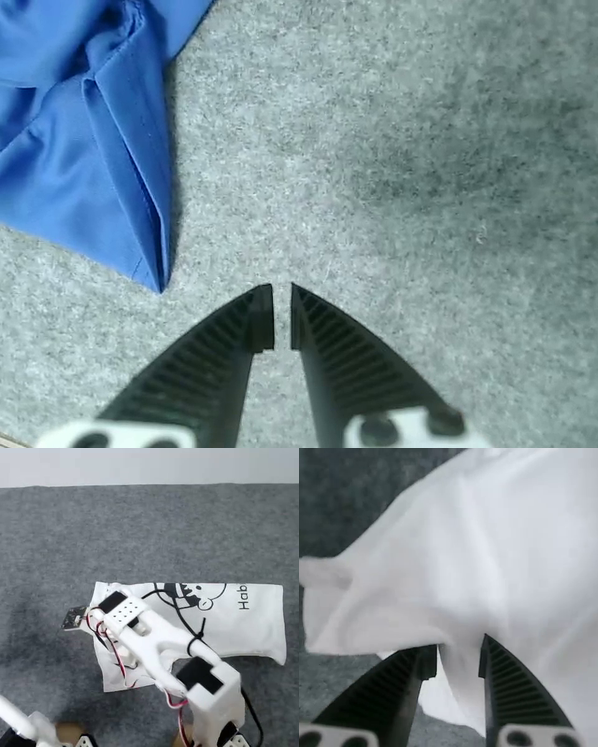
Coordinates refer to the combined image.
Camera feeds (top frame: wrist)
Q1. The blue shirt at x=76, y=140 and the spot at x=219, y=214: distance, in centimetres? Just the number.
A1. 7

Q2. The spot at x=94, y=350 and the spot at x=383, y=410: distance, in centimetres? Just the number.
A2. 18

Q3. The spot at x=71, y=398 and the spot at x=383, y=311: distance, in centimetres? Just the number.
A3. 17

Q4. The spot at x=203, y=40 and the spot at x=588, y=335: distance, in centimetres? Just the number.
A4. 19

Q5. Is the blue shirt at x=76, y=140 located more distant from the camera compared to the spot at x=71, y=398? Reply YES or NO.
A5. NO.

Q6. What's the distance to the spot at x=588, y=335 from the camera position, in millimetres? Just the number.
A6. 166

